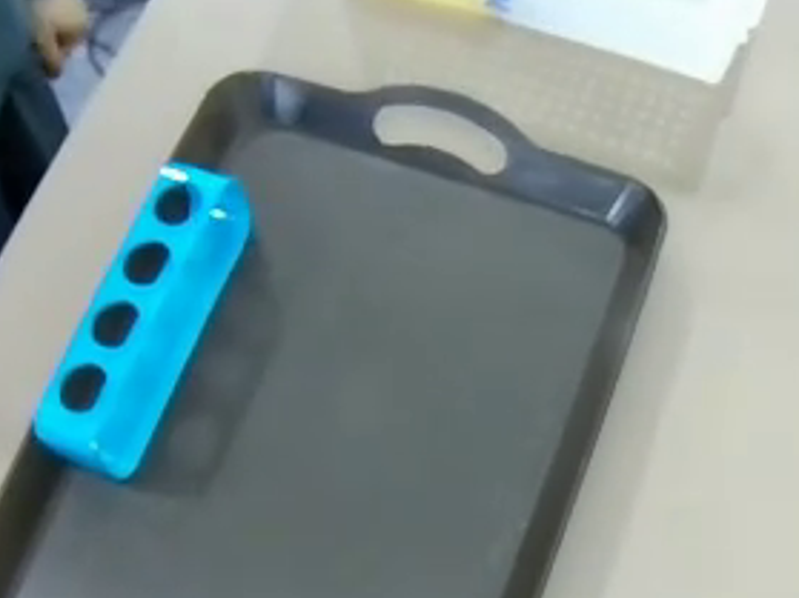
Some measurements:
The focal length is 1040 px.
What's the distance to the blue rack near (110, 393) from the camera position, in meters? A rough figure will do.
0.51 m

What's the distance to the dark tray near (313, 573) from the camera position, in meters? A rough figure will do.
0.54 m

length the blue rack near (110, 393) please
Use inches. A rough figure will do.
7 in

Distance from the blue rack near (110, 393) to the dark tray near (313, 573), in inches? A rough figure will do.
6 in

